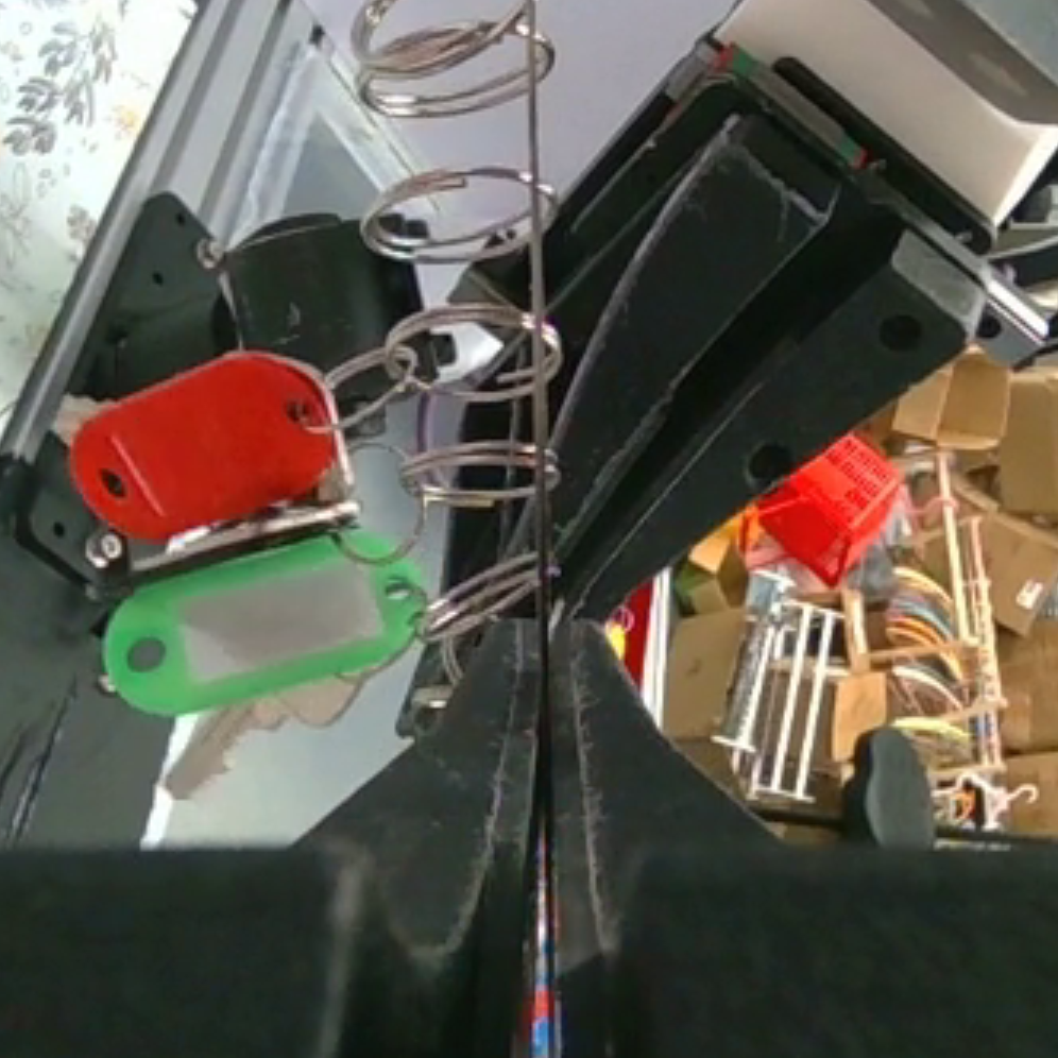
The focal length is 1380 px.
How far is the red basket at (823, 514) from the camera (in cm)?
357.4
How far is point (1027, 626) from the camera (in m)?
4.055
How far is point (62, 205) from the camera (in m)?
0.593
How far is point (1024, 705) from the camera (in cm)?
389.3
